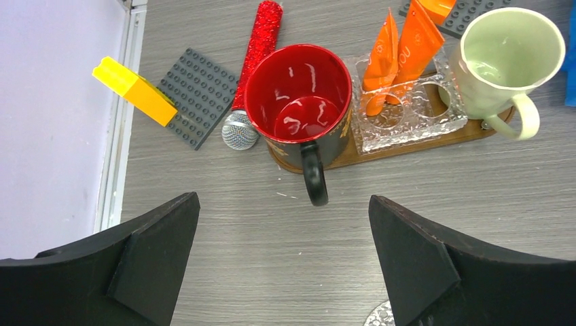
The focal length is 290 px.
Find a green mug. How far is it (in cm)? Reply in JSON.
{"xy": [507, 58], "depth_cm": 32.6}
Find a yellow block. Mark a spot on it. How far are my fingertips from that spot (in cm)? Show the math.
Where the fingertips would meet: at (281, 199), depth ≈ 14.9 cm
Yellow block: at (123, 81), depth ≈ 36.4 cm
Forward = object depth - fingertip depth = 36.4 - 14.9 = 21.5 cm
Right of the fingertips ≈ -20.3 cm
Down from the fingertips ≈ -12.1 cm
Total distance = √(forward² + right² + down²) = √(21.5² + (-20.3)² + (-12.1)²) = 31.9 cm
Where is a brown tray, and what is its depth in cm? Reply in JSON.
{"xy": [471, 132], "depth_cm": 34.8}
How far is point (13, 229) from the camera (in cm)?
37.1
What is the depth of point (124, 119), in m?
0.497
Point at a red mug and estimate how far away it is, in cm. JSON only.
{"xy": [299, 86], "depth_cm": 35.4}
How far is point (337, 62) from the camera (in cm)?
28.0
